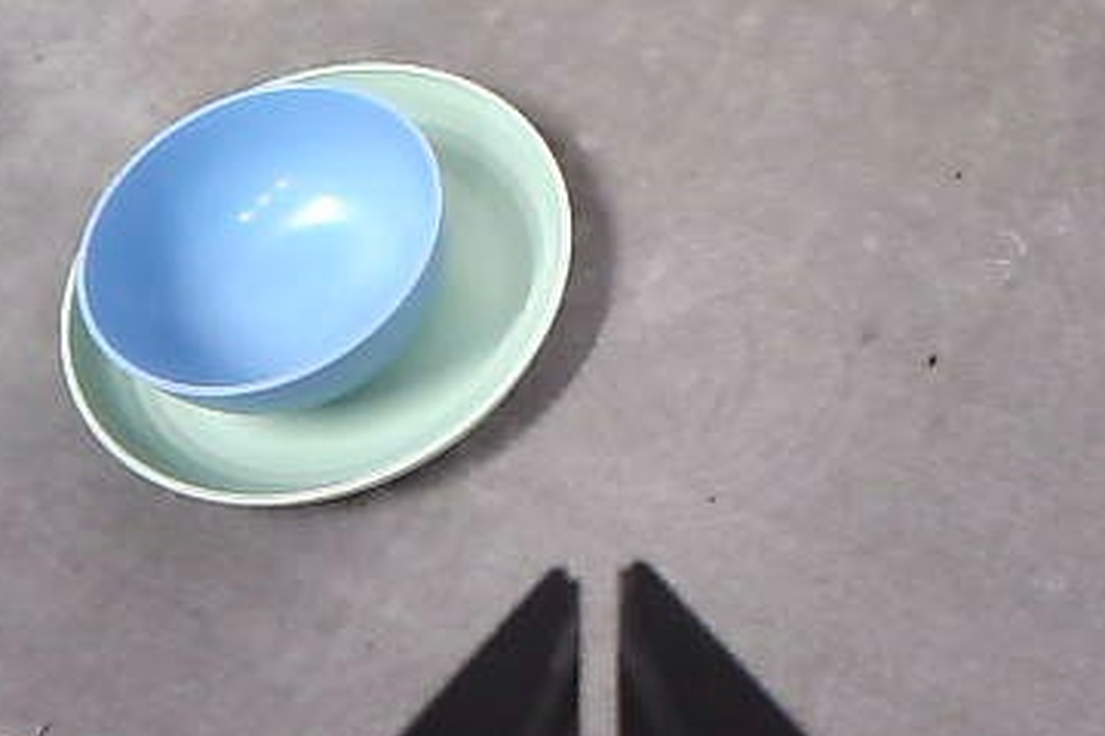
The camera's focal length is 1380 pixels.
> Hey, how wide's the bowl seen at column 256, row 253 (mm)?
128
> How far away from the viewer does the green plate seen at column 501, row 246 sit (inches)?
20.7
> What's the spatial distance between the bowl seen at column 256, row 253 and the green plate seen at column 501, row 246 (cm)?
9.9
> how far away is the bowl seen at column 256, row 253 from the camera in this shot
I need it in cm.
54.4
